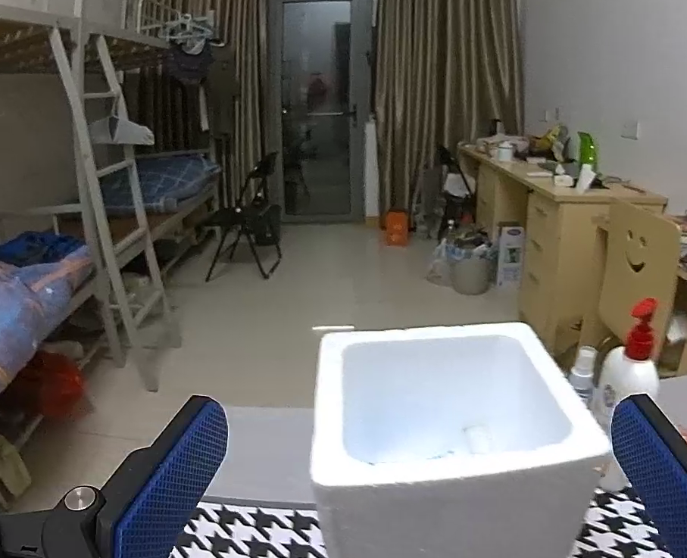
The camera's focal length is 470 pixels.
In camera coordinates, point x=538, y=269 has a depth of 1.98 meters.
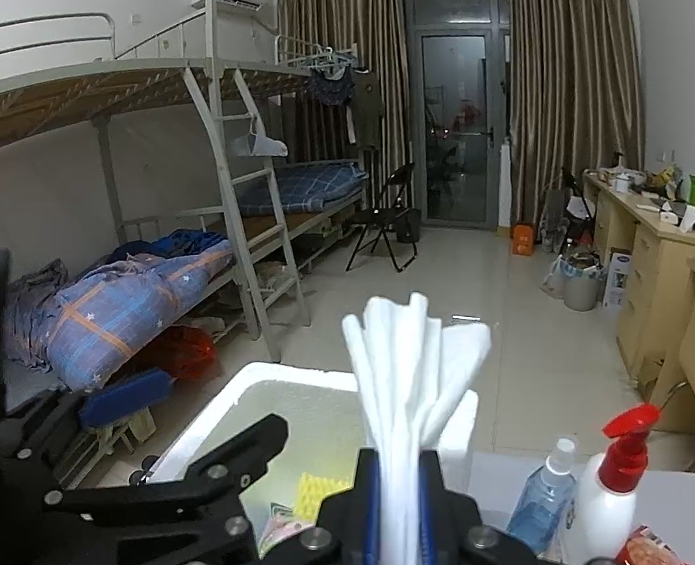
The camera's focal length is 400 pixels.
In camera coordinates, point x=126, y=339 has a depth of 1.12 meters.
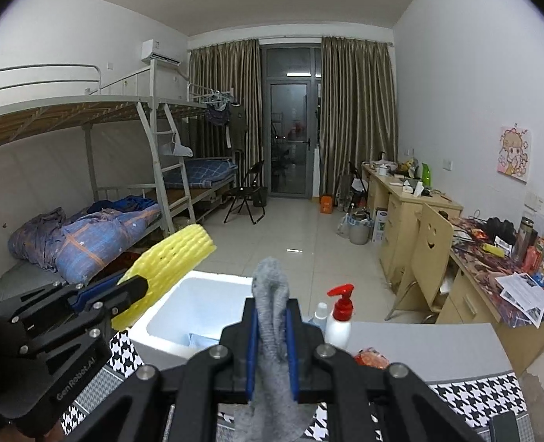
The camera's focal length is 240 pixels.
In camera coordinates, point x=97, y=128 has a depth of 1.97 meters.
